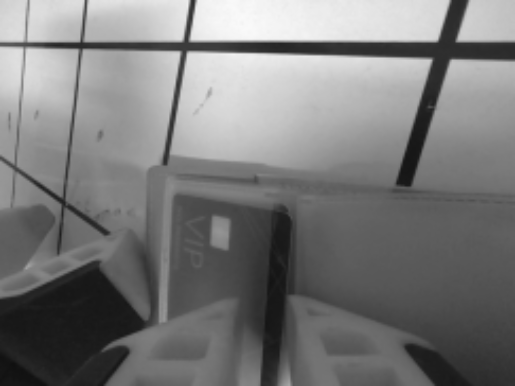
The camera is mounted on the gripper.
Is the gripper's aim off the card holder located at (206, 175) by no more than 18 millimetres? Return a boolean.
false
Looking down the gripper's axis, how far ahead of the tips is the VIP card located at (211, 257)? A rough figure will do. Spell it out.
twenty-seven millimetres
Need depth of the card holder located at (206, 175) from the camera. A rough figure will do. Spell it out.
one hundred eighteen millimetres
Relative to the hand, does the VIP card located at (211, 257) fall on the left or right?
left
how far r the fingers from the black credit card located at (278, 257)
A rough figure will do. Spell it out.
eighteen millimetres
